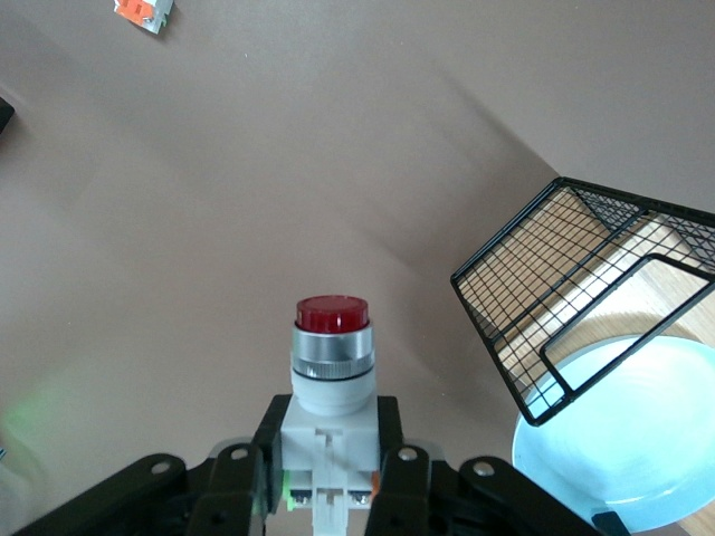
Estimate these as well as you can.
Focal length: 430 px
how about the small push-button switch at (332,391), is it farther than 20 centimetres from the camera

No.

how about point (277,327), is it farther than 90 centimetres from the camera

No.

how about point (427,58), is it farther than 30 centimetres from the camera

Yes.

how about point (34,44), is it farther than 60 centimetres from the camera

No.

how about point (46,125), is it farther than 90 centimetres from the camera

No.

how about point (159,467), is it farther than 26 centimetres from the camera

No.

